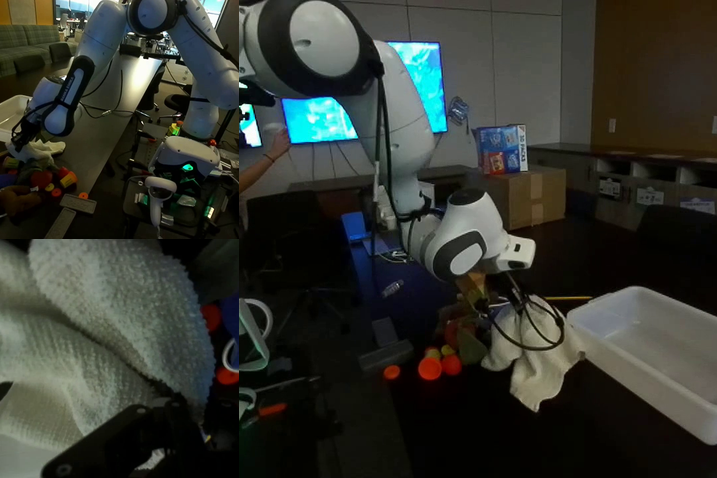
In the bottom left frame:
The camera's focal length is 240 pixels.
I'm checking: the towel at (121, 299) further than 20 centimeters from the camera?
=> no
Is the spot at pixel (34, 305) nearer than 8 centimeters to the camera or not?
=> no
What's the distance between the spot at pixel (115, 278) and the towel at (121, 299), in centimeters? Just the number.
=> 1.1
